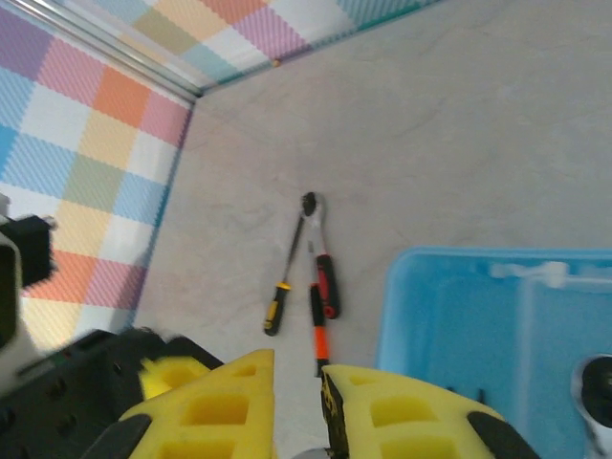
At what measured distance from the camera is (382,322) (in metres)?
0.27

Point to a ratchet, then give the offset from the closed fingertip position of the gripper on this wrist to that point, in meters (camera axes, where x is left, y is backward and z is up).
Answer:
[318, 251], offset (-0.018, -0.324, 0.013)

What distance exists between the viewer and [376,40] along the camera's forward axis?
0.45 meters

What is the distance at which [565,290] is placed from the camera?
18.1cm

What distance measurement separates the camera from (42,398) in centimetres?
12.9

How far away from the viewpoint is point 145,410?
0.210ft

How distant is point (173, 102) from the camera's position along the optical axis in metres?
0.79

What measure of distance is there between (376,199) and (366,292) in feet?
0.31

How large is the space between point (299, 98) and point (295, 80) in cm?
3.7

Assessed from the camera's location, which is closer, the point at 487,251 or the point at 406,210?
the point at 487,251

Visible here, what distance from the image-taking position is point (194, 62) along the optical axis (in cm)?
68.8

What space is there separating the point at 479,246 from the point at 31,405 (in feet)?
0.98

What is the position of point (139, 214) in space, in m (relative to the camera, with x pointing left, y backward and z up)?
(0.325, -0.750, 0.033)

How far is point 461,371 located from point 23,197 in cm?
68.8

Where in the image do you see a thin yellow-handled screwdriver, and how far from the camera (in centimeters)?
(283, 282), 43.9 centimeters

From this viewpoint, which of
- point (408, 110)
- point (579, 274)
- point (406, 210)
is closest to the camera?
point (579, 274)

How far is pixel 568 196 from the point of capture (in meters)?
0.27

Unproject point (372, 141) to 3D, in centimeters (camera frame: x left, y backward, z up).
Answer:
(-7.7, -41.0, 9.8)

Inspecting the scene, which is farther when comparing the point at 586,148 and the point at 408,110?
the point at 408,110
